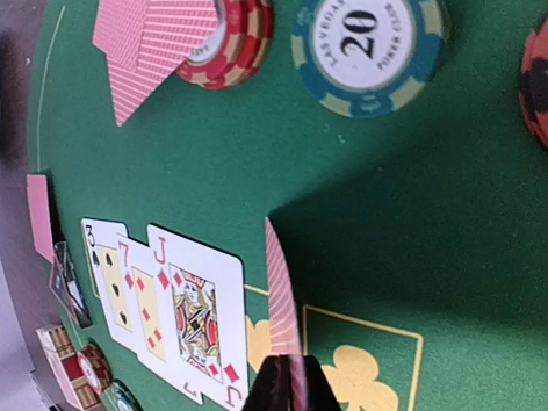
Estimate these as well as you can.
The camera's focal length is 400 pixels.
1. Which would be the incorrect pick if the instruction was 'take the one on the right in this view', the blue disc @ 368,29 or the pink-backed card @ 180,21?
the pink-backed card
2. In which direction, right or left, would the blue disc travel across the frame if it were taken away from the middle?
right
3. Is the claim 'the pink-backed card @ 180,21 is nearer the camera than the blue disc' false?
yes
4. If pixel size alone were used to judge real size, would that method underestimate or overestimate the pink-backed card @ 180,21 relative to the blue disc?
underestimate
